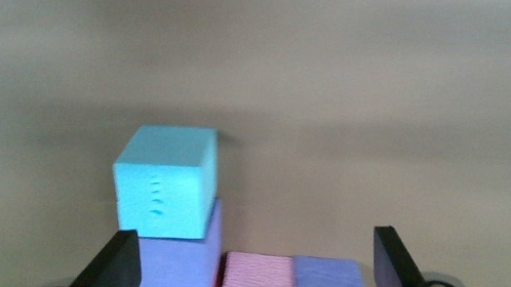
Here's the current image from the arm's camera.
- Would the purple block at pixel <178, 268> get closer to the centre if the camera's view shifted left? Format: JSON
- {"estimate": "yes"}
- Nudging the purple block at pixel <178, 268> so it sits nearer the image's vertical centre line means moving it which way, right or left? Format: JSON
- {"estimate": "right"}
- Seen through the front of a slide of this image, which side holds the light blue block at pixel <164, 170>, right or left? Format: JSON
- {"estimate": "left"}
